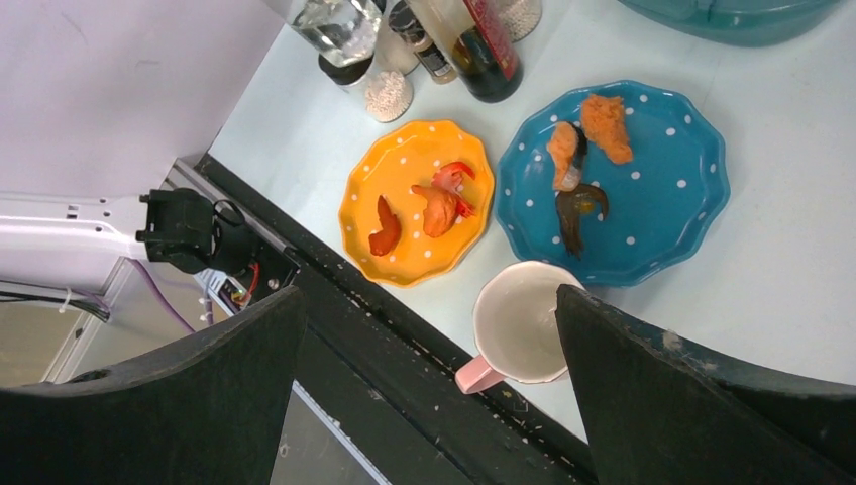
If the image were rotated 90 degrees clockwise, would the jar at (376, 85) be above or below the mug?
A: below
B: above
B: above
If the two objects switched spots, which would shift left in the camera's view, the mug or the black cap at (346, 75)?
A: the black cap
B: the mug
B: the mug
